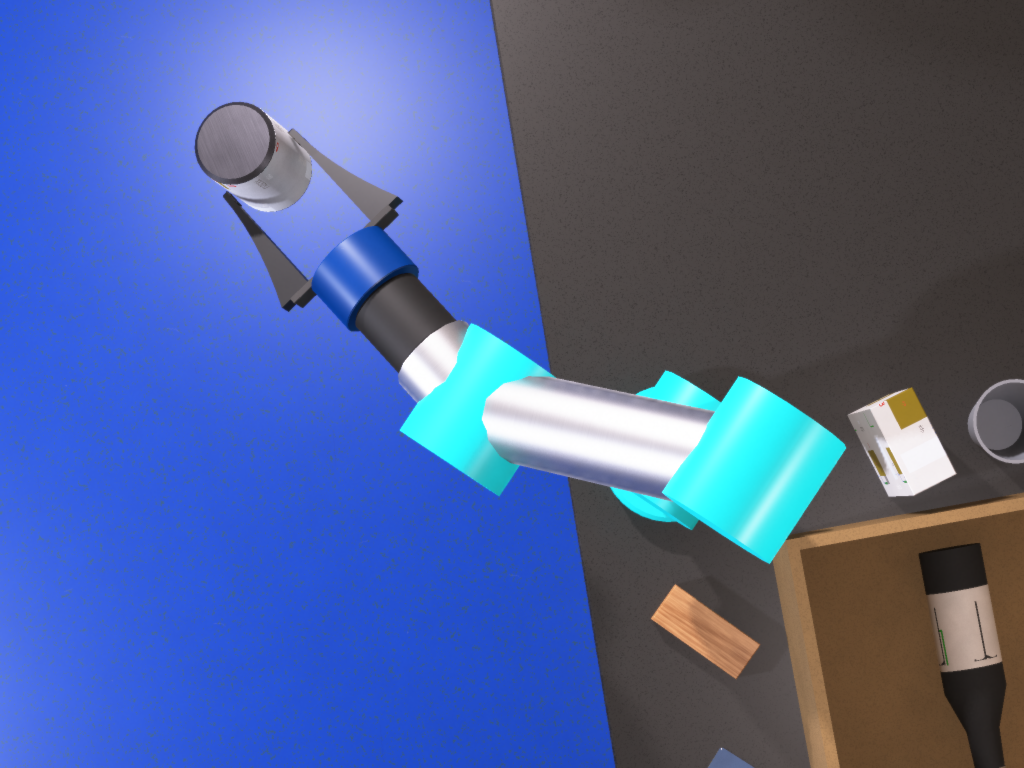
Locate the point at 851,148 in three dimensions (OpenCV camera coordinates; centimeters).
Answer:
(33.3, -23.1, 279.5)

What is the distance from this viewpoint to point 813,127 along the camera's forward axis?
2796mm

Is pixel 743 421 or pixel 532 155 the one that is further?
pixel 532 155

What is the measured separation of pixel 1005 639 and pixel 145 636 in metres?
1.335

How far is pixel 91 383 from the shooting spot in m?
3.713

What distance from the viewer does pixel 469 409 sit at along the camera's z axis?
7.782 feet

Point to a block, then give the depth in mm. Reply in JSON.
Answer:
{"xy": [705, 631], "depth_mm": 2753}

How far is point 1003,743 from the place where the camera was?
2766 millimetres

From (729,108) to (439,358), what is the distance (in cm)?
54.3

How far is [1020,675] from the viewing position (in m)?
2.769

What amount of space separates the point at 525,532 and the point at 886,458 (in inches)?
43.31

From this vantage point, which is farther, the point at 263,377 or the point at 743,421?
the point at 263,377

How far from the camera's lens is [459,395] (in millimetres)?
2379

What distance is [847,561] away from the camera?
2.774 metres

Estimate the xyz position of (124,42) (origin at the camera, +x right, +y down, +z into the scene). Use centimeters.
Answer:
(-50.8, -44.8, 373.3)

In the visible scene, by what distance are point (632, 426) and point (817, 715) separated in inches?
18.36

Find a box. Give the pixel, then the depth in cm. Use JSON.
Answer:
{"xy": [902, 444], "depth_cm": 260.8}

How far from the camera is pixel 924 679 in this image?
276.9 cm

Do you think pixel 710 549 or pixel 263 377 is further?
pixel 263 377
